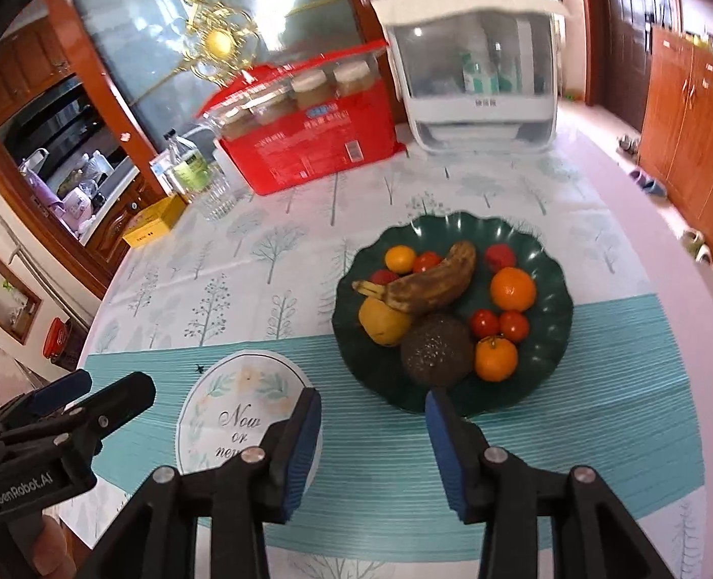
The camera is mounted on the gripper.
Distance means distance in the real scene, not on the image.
Compute the norm of the vector from the spot at (370, 94) to the spot at (286, 340).
Answer: ~387 millimetres
Tell me which of the spot at (286, 340) and the spot at (348, 393) sits nearer to the lens.
Answer: the spot at (348, 393)
Depth reading at the spot at (411, 115)?
Answer: ~439 millimetres
How far away does the spot at (370, 94) sit from the point where this was shot?
Answer: ~420 millimetres
